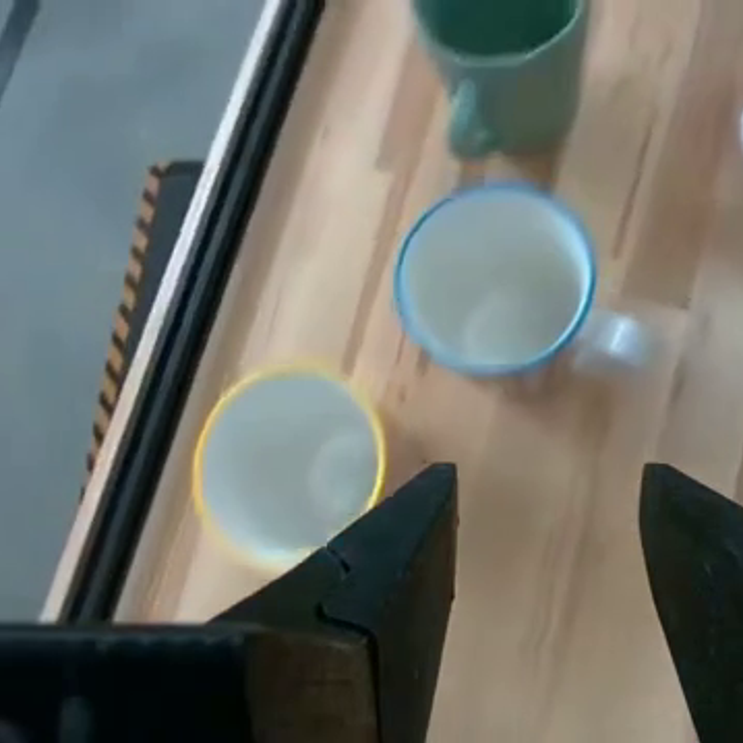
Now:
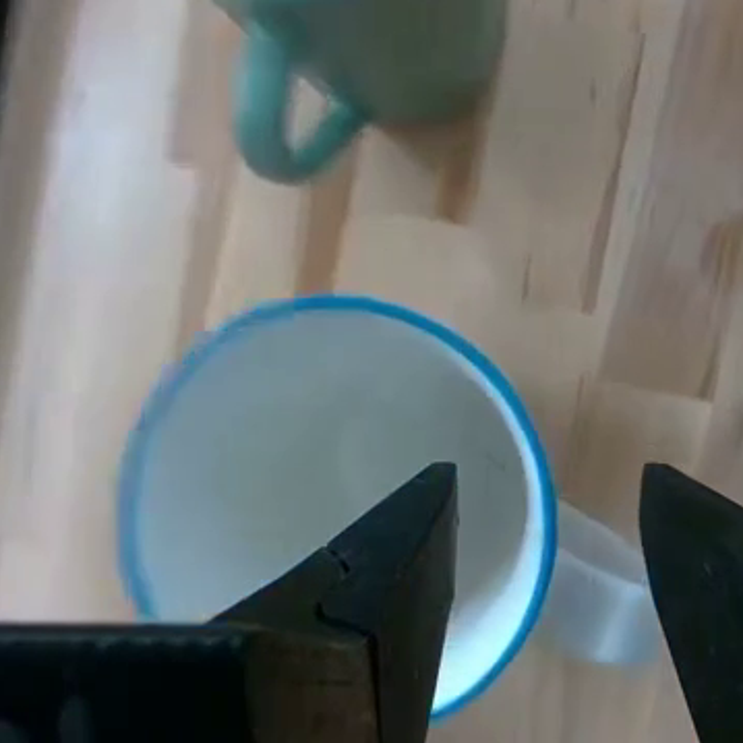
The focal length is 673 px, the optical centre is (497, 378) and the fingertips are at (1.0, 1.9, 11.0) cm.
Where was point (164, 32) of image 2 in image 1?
[380, 98]
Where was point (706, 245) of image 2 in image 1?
[685, 222]
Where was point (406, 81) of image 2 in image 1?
[523, 123]
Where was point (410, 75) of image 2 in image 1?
[529, 119]
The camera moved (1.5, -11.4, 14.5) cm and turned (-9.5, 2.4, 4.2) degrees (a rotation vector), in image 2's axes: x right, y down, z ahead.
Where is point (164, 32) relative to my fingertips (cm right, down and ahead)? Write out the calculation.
In image 1: (380, 98)
Lens distortion: small
With the camera's turn undone = (380, 98) rotated by (9.5, -2.4, -4.2) degrees = (312, -36)
Disparity in x = 312 - 164 = 148 px
Pixels from centre = 312 - 497 = -185 px
Depth = (focal length * move right - pixels from centre * move ahead) / disparity = (673 * 1.5 - (-185) * 14.5) / 148 = (1009.5 - (-2682.5)) / 148 = 3692 / 148 = 24.9 cm
Right of the camera ~ -12.5 cm
Down from the camera ~ -13.0 cm
From the fingertips = (right, down, depth) - fingertips = (-12.5, -13.0, 24.9) - (1.0, 1.9, 11.0) = (-13.5, -14.9, 13.9) cm
Between the fingers? no
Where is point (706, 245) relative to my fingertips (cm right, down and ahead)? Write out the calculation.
In image 1: (685, 222)
Lens distortion: small
With the camera's turn undone = (685, 222) rotated by (9.5, -2.4, -4.2) degrees = (648, 88)
Disparity in y = 88 - 245 = -157 px
Pixels from centre = 88 - 378 = -290 px
Depth = (focal length * move down - pixels from centre * move ahead) / disparity = (673 * (-11.4) - (-290) * 14.5) / (-157) = (-7672.2 - (-4205)) / (-157) = -3467.2 / (-157) = 22.1 cm
Right of the camera = (x - centre x) * depth / focal length = (706 - 497) * 22.1 / 673 = 6.9 cm
Down from the camera = (y - centre y) * depth / focal length = (245 - 378) * 22.1 / 673 = -4.4 cm
From the fingertips = (right, down, depth) - fingertips = (6.9, -4.4, 22.1) - (1.0, 1.9, 11.0) = (5.9, -6.3, 11.1) cm
Between the fingers? no
